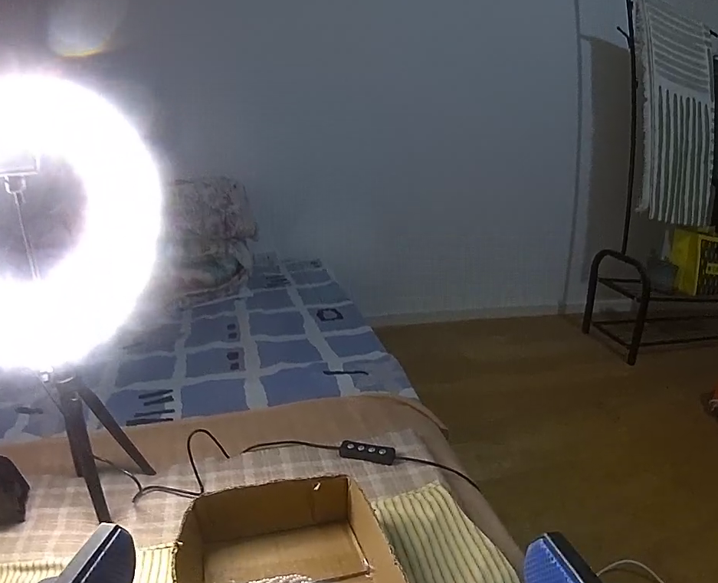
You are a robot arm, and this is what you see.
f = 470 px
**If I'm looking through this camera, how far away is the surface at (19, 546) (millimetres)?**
379 millimeters

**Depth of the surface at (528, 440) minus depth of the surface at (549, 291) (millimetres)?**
-933 millimeters

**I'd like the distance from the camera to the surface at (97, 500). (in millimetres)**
439 millimeters

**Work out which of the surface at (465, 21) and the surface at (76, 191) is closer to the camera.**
the surface at (76, 191)

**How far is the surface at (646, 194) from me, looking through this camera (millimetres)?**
1581 millimeters

